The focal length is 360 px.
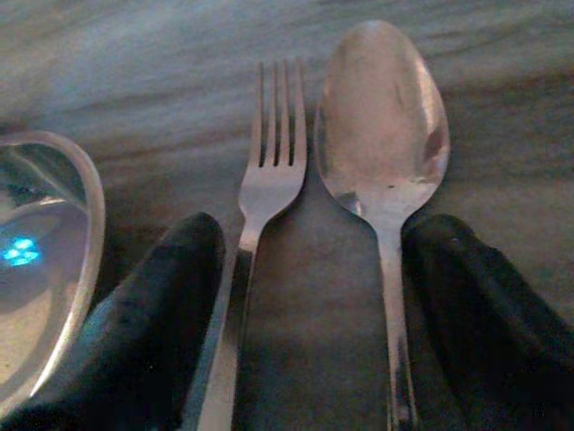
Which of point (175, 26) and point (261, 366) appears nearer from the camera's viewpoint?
point (261, 366)

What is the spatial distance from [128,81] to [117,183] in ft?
0.201

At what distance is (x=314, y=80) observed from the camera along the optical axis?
0.133 m

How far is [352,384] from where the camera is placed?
8.3cm

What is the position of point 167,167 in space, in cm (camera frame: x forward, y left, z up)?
(13.6, 4.4, 1.5)

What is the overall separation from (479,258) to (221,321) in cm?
6.5

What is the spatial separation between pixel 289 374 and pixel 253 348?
0.012 metres

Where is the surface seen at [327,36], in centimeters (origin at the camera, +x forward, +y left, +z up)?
(14.3, -1.7, 6.8)

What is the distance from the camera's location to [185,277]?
0.073m

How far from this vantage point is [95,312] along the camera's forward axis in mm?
61

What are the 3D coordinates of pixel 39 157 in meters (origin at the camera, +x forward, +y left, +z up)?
(0.132, 0.089, 0.018)

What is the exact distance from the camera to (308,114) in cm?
12.7

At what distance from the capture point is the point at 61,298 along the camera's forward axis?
0.389 ft

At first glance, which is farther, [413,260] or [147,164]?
[147,164]

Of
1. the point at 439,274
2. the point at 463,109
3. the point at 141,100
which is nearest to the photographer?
the point at 439,274

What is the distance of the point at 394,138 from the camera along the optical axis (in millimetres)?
106

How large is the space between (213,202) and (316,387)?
0.213 ft

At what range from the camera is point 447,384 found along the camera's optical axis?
78mm

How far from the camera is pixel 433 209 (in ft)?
0.320

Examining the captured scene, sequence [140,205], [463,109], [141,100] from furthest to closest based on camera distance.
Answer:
[141,100] > [140,205] > [463,109]

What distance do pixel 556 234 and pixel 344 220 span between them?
0.051 metres

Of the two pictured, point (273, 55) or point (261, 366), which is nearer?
point (261, 366)

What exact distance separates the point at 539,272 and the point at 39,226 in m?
0.162
